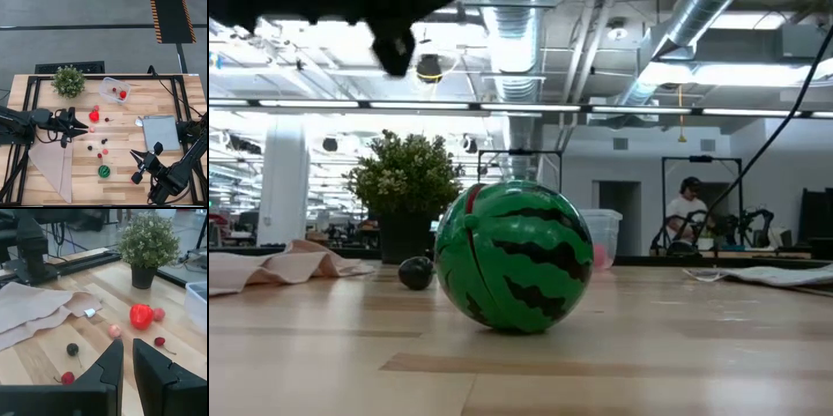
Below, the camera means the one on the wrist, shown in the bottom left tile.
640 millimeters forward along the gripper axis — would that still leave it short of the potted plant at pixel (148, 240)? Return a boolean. False
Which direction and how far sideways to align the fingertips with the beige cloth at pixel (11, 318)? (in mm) Left: 251 millimeters
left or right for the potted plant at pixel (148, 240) Right
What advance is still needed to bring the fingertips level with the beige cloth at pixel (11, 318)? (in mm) Roughly 325 millimeters
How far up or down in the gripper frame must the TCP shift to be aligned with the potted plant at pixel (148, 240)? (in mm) Up: 63 millimeters
